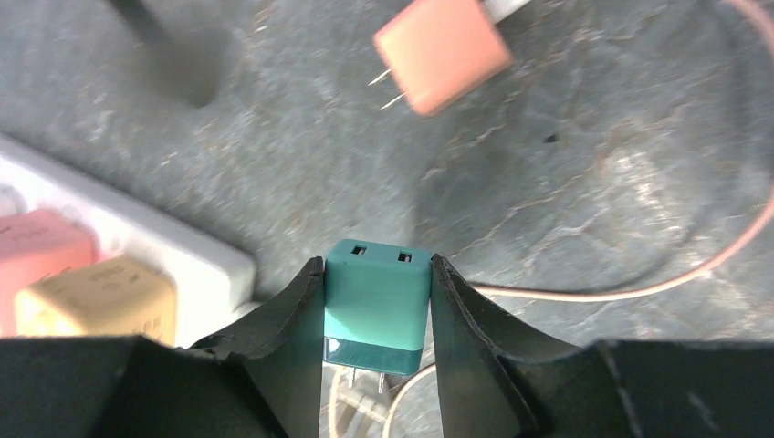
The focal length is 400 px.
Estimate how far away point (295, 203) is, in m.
0.233
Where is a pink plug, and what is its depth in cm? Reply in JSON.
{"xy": [441, 50], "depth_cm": 15.4}
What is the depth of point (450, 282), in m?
0.114
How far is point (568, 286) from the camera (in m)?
0.181
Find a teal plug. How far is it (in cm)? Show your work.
Pixel: (377, 310)
Opposite edges: (367, 368), (382, 243)
Apparent size = √((382 − 367)² + (368 − 243)²) = 126 px
True size ≈ 4.7 cm
Depth = focal length × true size ÷ apparent size = 400 × 4.7 ÷ 126 = 14.9 cm
